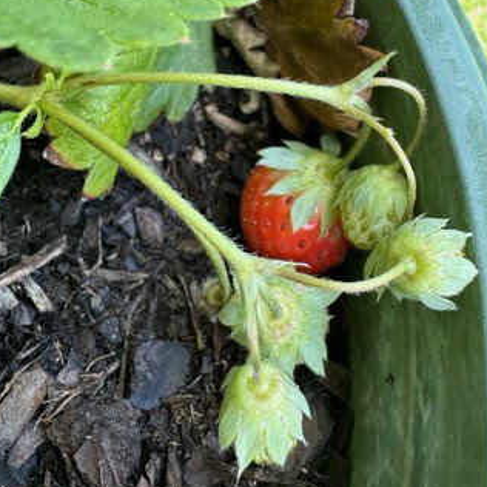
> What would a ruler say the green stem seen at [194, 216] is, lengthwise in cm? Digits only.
7.3
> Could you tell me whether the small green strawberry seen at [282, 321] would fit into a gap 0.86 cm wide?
Nope
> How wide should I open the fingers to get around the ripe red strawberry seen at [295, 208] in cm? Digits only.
2.1
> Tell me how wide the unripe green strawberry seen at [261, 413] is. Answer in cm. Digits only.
1.7
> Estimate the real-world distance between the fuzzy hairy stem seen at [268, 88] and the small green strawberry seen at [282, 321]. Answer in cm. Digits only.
4.7
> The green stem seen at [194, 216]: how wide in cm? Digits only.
0.3
